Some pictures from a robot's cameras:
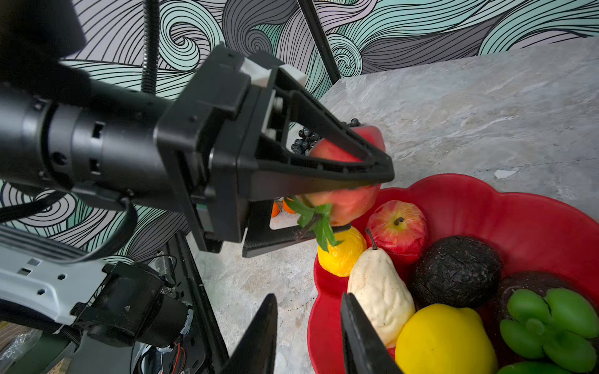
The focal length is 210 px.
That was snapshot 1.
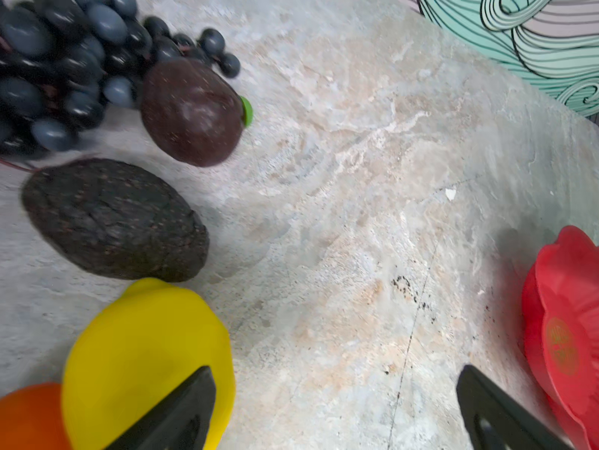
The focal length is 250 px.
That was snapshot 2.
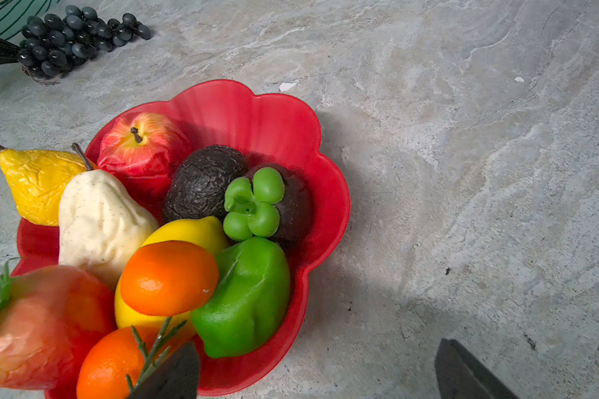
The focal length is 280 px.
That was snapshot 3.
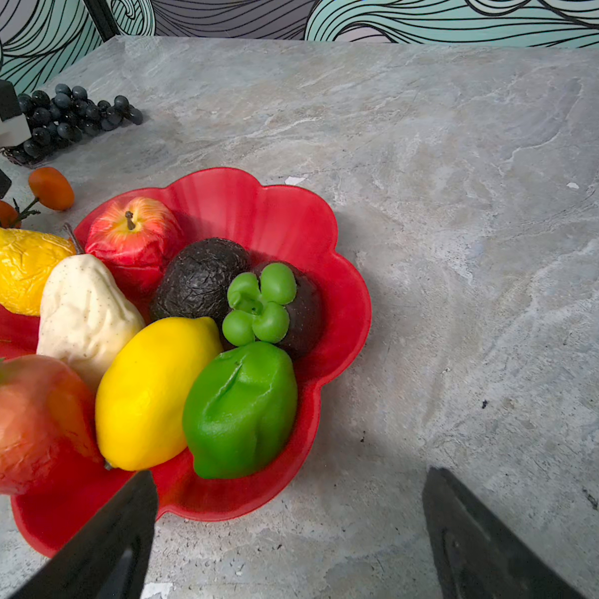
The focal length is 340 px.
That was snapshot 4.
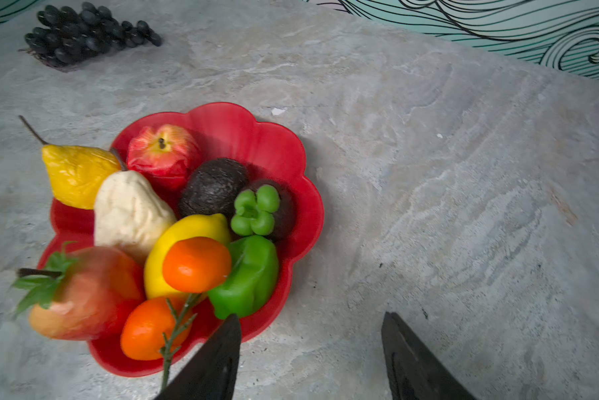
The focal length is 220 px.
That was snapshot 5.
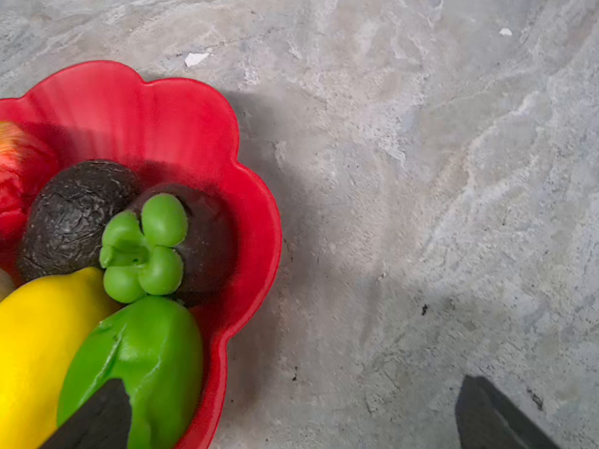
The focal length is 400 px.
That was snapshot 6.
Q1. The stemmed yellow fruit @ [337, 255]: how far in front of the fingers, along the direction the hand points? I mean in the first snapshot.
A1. About 10.5 centimeters

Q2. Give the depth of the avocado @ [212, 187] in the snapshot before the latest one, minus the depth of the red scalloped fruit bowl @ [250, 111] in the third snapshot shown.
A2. -4.4 centimeters

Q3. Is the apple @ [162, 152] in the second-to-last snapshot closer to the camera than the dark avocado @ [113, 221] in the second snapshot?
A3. No

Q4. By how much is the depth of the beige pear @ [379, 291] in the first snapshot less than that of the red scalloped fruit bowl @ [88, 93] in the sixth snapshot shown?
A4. 8.1 centimeters

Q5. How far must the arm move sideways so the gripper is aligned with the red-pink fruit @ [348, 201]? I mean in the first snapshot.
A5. Right 2.4 centimeters

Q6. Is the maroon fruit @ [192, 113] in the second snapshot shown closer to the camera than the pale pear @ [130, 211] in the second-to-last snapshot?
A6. Yes

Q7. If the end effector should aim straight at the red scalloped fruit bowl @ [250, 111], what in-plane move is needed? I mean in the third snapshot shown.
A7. Left 5.7 centimeters and up 3.2 centimeters

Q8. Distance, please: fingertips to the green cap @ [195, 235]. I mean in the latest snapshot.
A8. About 10.3 centimeters

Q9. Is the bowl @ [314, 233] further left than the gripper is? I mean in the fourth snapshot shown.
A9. No

